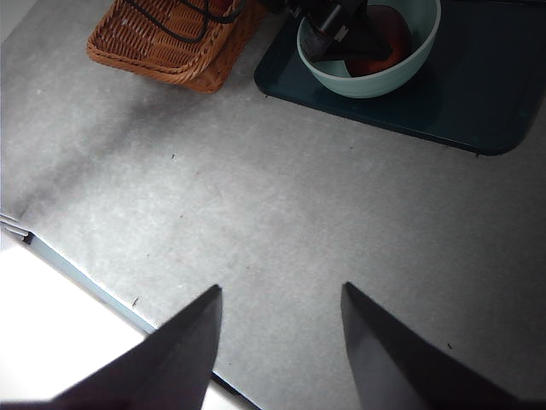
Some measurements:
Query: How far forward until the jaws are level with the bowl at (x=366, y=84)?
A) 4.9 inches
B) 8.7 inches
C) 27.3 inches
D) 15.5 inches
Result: B
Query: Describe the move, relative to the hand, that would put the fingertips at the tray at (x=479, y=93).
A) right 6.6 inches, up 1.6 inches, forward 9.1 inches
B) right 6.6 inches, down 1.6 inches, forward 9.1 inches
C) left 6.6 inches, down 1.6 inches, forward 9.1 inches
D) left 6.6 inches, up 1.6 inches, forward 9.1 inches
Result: A
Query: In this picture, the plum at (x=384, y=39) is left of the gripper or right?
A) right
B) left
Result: A
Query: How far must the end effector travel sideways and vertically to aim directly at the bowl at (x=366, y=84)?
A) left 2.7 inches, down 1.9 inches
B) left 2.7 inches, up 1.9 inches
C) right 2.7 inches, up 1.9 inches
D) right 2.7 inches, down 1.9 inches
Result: C
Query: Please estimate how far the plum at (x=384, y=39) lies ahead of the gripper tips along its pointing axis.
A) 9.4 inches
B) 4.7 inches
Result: A
